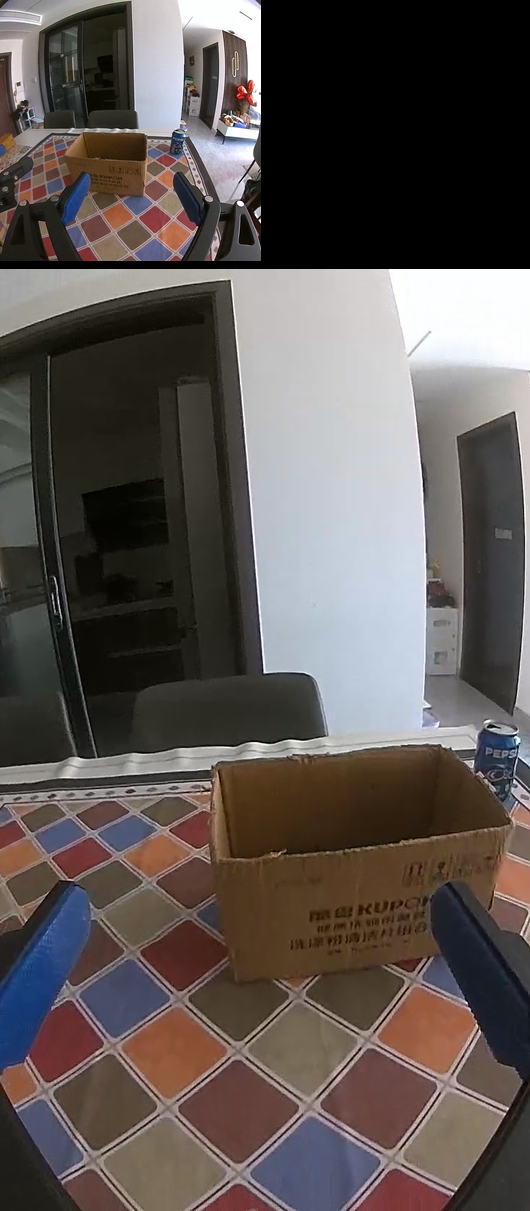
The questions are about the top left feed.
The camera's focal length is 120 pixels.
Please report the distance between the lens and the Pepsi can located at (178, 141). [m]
0.513 meters.

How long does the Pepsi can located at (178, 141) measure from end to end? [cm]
12.0 centimeters.

